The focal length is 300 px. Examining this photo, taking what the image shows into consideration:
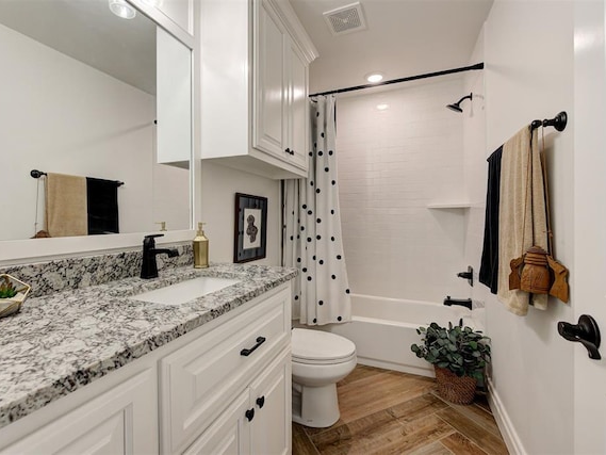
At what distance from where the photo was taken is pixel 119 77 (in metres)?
1.17

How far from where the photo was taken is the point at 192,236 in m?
1.49

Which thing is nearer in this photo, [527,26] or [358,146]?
[527,26]

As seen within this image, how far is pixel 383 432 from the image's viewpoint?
170 centimetres

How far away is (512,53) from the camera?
58.9 inches

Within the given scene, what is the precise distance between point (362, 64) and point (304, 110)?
2.58ft

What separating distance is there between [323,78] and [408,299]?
85.3 inches

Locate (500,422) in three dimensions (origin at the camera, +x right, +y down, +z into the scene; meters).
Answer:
(1.10, 1.09, 1.70)

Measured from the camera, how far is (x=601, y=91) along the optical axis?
1.81 ft

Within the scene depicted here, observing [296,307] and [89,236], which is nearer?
[89,236]

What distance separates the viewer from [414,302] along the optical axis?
2.80 metres

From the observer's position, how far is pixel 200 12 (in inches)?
59.6

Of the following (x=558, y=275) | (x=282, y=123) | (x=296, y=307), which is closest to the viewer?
(x=558, y=275)

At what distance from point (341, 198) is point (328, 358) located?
179cm

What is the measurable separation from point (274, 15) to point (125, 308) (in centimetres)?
155

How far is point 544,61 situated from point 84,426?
1739mm

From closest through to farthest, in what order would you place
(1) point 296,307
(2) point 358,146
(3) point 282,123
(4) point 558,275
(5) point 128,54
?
(4) point 558,275 → (5) point 128,54 → (3) point 282,123 → (1) point 296,307 → (2) point 358,146

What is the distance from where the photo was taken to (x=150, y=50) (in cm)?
130

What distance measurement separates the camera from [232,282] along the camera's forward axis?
1.22 m

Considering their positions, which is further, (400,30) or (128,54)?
(400,30)

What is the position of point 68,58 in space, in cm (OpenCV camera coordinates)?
(-79, -57, 99)

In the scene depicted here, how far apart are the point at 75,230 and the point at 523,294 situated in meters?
1.65

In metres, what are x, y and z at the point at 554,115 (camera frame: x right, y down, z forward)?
(0.89, -0.40, 1.08)
